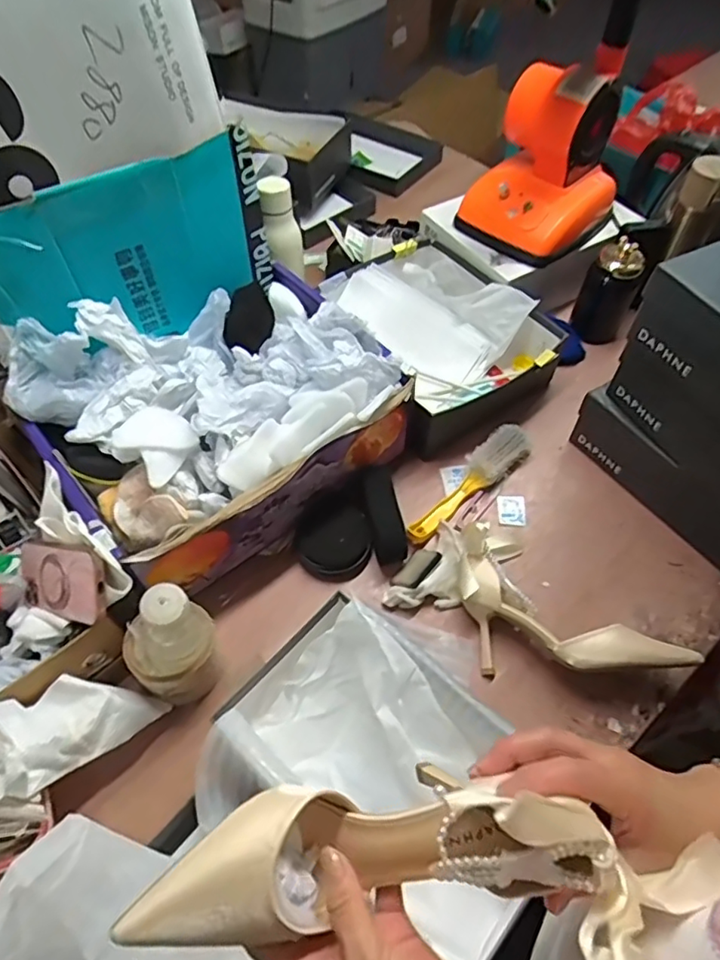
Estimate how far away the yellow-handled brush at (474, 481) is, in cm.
78.4
